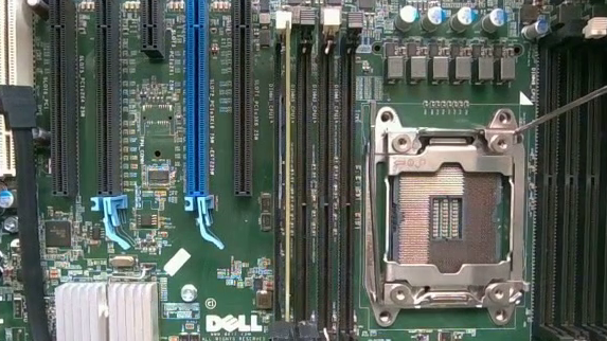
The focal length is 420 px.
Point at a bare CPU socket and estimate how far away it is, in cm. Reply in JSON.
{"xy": [448, 216], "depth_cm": 19.7}
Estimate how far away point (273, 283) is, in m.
0.197
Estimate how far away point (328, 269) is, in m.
0.195
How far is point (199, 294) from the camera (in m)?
0.198
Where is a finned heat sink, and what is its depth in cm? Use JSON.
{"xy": [109, 329], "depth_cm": 19.0}
